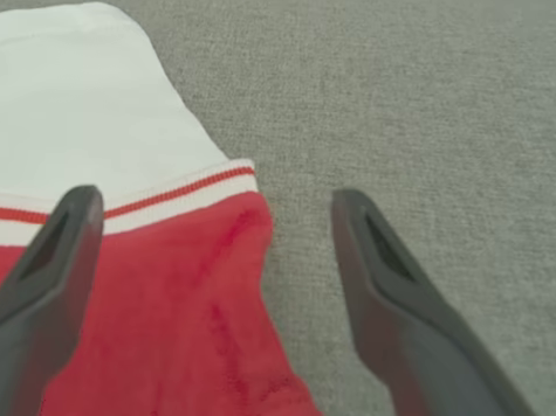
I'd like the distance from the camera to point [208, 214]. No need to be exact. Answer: Point [208, 214] sits 0.15 m from the camera.
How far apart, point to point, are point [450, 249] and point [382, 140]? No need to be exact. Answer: From point [450, 249] to point [382, 140] it is 0.04 m.
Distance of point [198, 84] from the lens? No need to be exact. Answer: From the viewpoint of this photo, point [198, 84] is 0.21 m away.
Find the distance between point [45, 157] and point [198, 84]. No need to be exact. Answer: The distance of point [45, 157] from point [198, 84] is about 0.07 m.
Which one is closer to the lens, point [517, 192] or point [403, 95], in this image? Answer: Comparing point [517, 192] and point [403, 95], the smaller distance from the camera belongs to point [517, 192].
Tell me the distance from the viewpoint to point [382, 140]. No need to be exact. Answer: Looking through the camera, point [382, 140] is about 0.19 m away.
